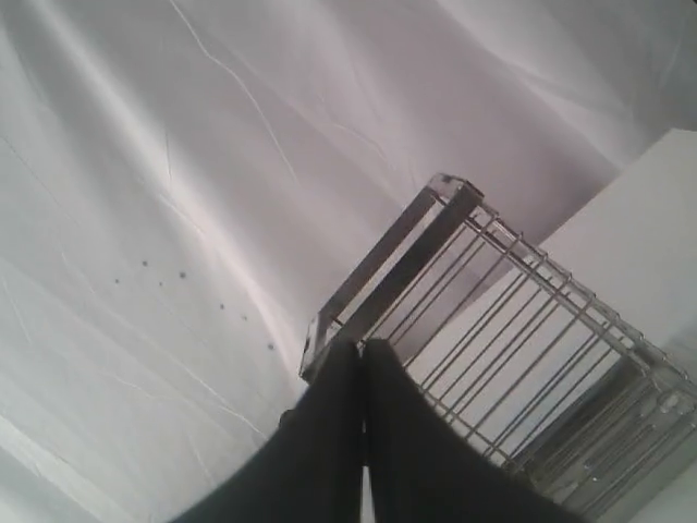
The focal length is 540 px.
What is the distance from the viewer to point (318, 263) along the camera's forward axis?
0.910 meters

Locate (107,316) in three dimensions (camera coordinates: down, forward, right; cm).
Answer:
(13.4, 92.2, -40.9)

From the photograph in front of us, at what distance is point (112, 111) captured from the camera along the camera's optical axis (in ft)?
2.786

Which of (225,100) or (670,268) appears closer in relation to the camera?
(670,268)

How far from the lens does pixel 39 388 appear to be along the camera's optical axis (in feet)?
3.167

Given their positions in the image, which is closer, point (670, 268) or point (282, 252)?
point (670, 268)

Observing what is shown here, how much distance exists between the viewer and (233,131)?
0.865 meters

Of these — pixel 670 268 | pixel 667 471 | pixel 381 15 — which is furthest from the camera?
pixel 381 15

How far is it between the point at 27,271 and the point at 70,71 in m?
0.338

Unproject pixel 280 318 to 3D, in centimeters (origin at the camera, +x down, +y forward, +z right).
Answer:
(14.0, 93.6, -11.7)

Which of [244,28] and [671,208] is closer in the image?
[671,208]

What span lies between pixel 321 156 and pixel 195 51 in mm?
247

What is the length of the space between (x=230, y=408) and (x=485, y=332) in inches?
20.65

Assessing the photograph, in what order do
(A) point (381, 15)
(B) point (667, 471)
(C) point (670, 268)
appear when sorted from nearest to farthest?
(B) point (667, 471)
(C) point (670, 268)
(A) point (381, 15)

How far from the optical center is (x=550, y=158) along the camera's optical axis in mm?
822

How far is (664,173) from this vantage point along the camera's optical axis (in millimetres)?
603

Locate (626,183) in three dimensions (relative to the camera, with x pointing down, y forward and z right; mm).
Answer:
(-66, 653, 337)

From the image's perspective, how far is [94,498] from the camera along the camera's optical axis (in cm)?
103.3

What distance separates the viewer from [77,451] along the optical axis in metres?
1.003

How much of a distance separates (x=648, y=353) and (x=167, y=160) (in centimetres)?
72.7

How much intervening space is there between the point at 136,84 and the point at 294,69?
245mm

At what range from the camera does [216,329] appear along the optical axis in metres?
0.928

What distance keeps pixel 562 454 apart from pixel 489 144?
0.526m
